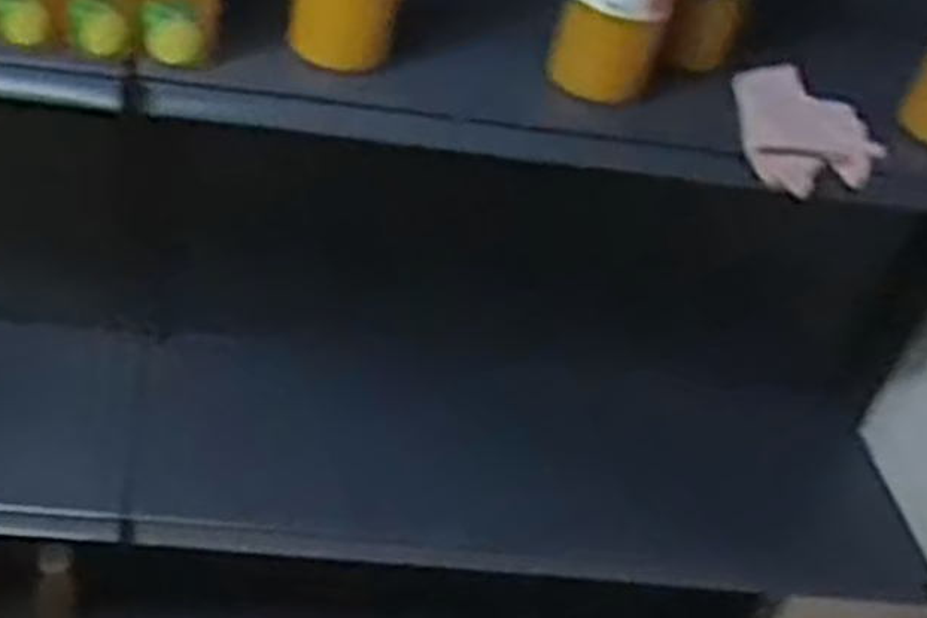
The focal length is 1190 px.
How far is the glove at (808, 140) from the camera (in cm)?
95.5
